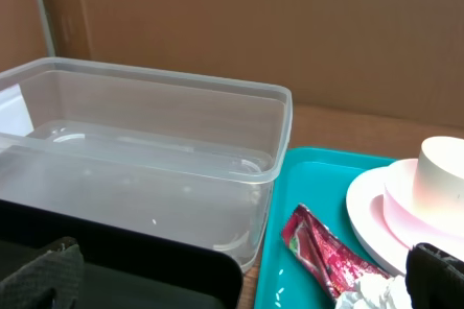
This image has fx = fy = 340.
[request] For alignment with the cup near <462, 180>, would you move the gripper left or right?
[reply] The answer is right.
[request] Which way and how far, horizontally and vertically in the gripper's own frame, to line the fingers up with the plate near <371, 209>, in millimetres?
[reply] The alignment correction needed for the plate near <371, 209> in gripper coordinates is 132 mm right and 155 mm down.
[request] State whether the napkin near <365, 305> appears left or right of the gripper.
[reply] From what I can see, right.
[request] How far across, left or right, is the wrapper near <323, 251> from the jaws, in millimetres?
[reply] Looks like 63 mm right.
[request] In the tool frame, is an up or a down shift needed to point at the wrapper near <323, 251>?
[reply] To aim directly at the wrapper near <323, 251>, the end effector must shift, in its own frame, down.
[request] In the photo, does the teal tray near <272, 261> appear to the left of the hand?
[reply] Nope.
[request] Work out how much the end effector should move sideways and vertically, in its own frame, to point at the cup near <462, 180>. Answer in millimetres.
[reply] To center the cup near <462, 180> on the tool axis, the gripper moves 175 mm right and 80 mm down.
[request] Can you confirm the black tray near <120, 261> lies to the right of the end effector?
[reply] Nope.
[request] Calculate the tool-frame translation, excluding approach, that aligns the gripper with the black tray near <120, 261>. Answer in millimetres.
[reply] Shift 102 mm left and 140 mm down.
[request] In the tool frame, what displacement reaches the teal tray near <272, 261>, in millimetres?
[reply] It's 22 mm right, 154 mm down and 145 mm forward.
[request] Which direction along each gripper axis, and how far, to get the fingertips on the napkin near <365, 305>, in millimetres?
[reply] The hand-frame displacement from the fingertips to the napkin near <365, 305> is 73 mm right, 112 mm down and 70 mm forward.
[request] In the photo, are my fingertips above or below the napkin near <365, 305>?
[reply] The fingertips appear above the napkin near <365, 305> in the photo.
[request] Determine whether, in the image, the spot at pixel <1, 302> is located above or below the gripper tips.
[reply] The spot at pixel <1, 302> appears below the gripper tips in the image.
